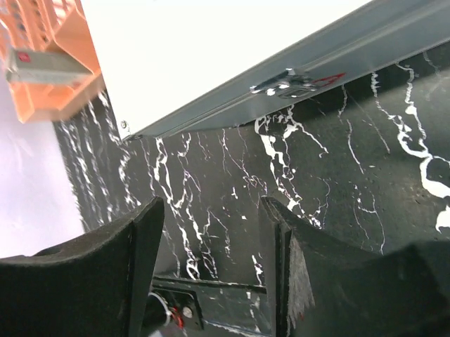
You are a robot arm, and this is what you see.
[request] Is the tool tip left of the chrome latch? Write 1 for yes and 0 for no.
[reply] 1
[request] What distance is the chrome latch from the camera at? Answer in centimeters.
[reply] ~16.8 cm
